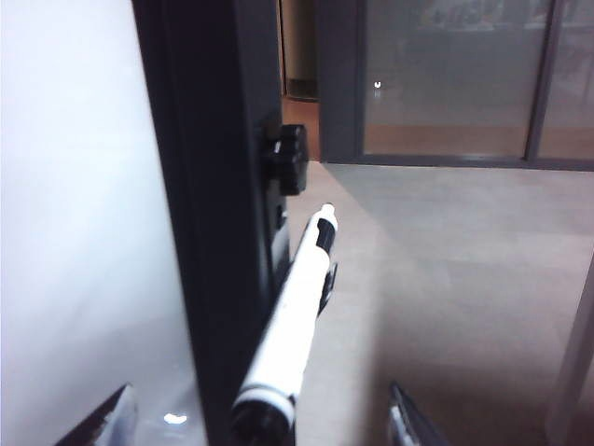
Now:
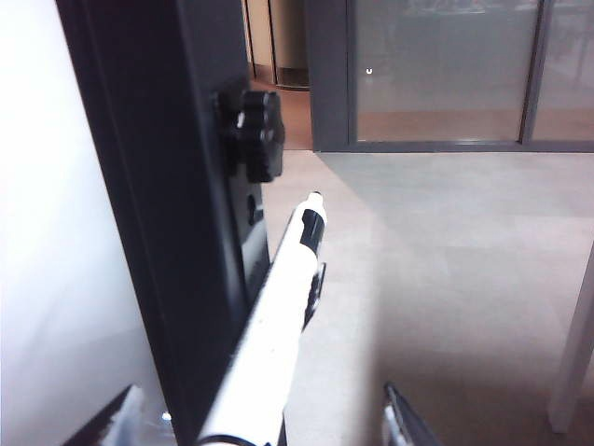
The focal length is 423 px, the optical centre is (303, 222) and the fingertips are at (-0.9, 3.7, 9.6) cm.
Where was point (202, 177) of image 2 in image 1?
[246, 190]
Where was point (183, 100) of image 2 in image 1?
[236, 132]
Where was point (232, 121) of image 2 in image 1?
[270, 148]
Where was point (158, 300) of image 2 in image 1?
[201, 288]
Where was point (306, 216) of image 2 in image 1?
[320, 224]
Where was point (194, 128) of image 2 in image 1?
[245, 153]
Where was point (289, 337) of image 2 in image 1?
[306, 320]
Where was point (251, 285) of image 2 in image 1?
[276, 277]
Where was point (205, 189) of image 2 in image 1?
[247, 199]
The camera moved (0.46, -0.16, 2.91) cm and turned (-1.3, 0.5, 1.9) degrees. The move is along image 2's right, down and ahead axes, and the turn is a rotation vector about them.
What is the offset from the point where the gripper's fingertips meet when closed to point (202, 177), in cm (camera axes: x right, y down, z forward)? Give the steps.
In image 1: (246, 190)
Lens distortion: small
Corrected for the turn = (246, 190) rotated by (1.3, -0.5, -1.9) degrees = (241, 182)
Parallax in x = 241 − 202 = 39 px
Pixels from centre = 241 − 303 = -62 px
Depth = (focal length × move right − pixels from centre × move ahead) / parallax = (423 × 0.46 − (-62) × 2.91) / 39 = (194.58 − (-180.42)) / 39 = 375 / 39 = 9.6 cm
Right of the camera = (x − centre x) × depth / focal length = (202 − 303) × 9.6 / 423 = -2.3 cm
Down from the camera = (y − centre y) × depth / focal length = (177 − 222) × 9.6 / 423 = -1.0 cm
Offset = (right, down, depth) − fingertips = (-2.3, -1.0, 9.6) − (-0.9, 3.7, 9.6) = (-1.4, -4.7, 0.0) cm
Between the fingers? no
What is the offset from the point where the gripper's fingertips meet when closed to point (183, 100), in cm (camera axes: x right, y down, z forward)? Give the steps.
In image 1: (236, 132)
Lens distortion: small
Corrected for the turn = (236, 132) rotated by (1.3, -0.5, -1.9) degrees = (229, 124)
Parallax in x = 229 − 183 = 46 px
Pixels from centre = 229 − 303 = -74 px
Depth = (focal length × move right − pixels from centre × move ahead) / parallax = (423 × 0.46 − (-74) × 2.91) / 46 = (194.58 − (-215.34)) / 46 = 409.92 / 46 = 8.9 cm
Right of the camera = (x − centre x) × depth / focal length = (183 − 303) × 8.9 / 423 = -2.5 cm
Down from the camera = (y − centre y) × depth / focal length = (100 − 222) × 8.9 / 423 = -2.6 cm
Offset = (right, down, depth) − fingertips = (-2.5, -2.6, 8.9) − (-0.9, 3.7, 9.6) = (-1.6, -6.3, -0.7) cm
Between the fingers? no
